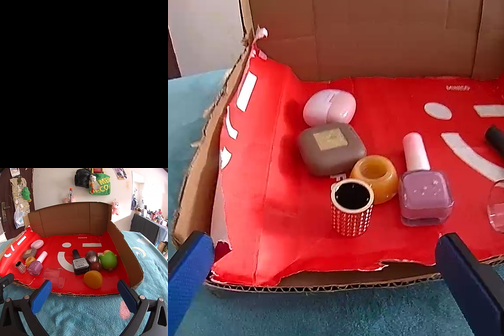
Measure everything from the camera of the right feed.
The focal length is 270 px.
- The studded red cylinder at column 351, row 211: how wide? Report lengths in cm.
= 2.4
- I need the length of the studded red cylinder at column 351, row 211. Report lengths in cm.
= 3.8
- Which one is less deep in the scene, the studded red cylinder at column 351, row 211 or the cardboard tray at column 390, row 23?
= studded red cylinder
